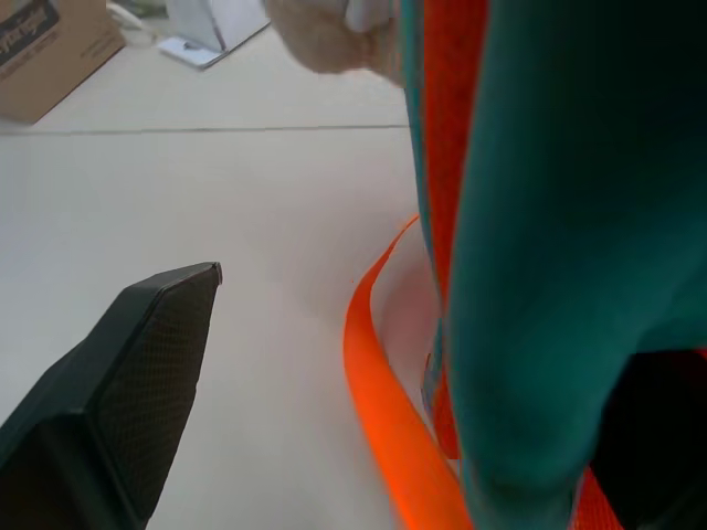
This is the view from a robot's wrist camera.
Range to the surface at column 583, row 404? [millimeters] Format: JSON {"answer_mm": 60}
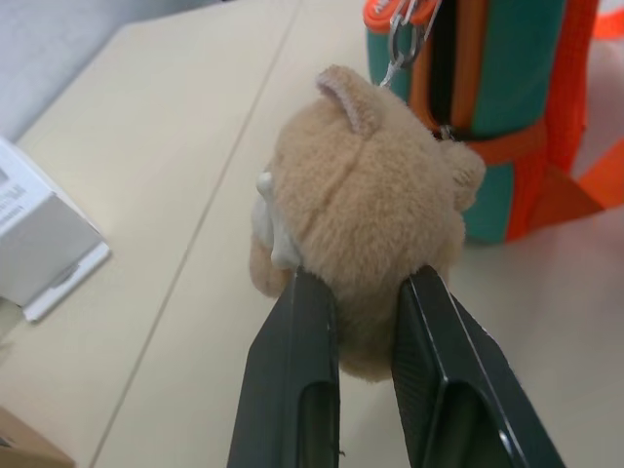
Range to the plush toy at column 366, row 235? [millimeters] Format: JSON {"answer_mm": 75}
